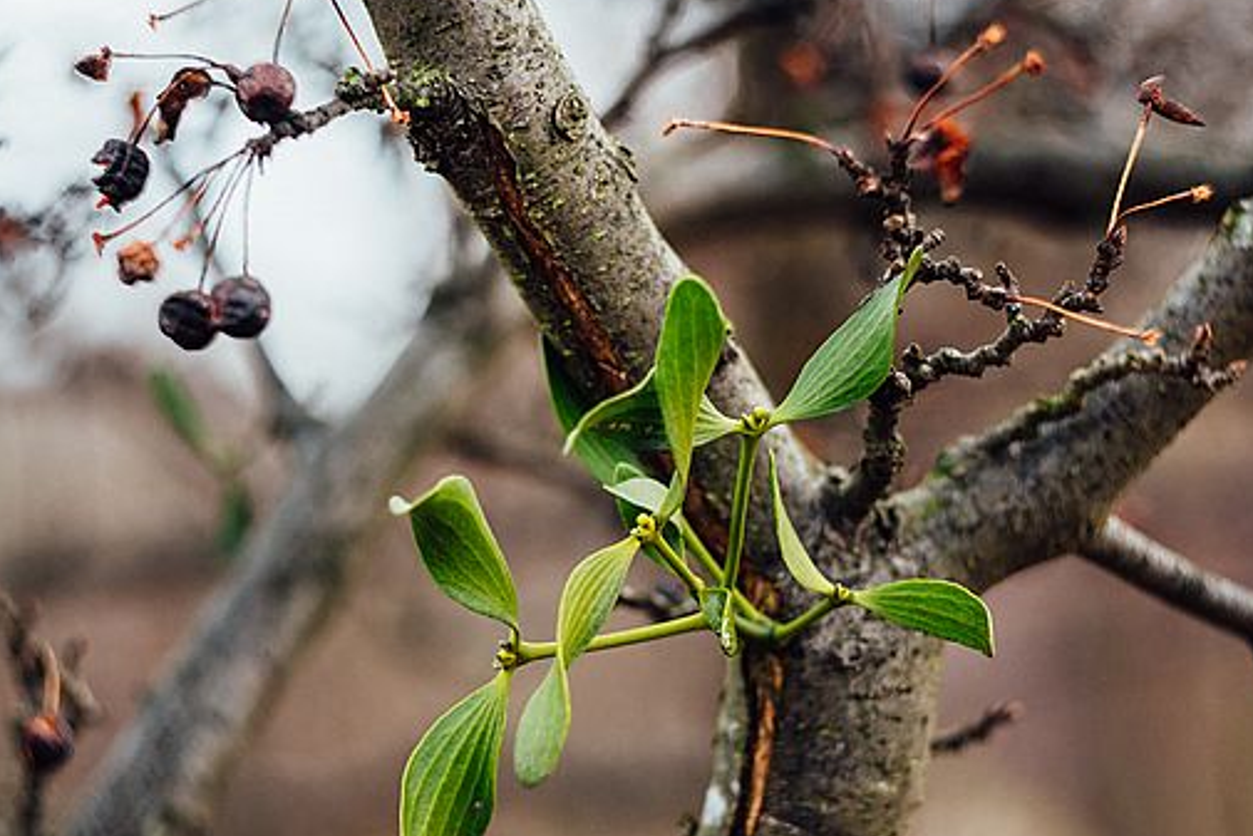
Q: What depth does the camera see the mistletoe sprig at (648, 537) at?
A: 344 mm
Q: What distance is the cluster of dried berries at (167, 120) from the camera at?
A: 350 mm
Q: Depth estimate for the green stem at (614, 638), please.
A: 351 mm
